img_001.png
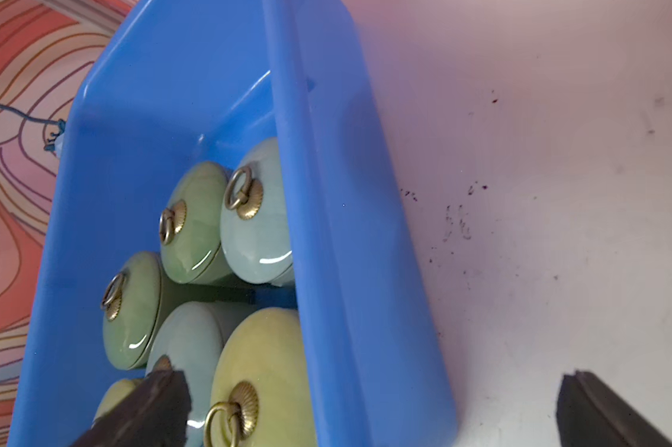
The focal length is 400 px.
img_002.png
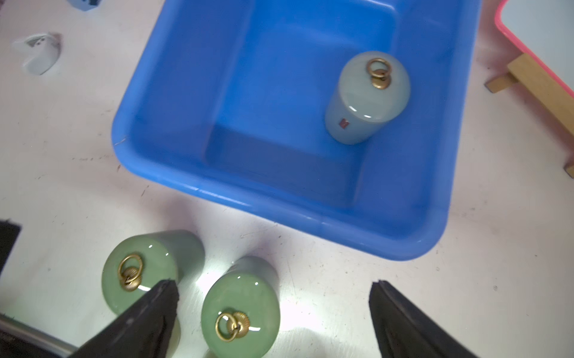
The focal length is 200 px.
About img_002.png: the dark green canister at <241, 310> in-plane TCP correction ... left 3.8 cm; down 10.9 cm
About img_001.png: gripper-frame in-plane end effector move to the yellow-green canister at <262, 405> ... left 5.5 cm; down 8.2 cm
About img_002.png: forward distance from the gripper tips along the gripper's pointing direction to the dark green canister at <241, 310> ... 6.0 cm
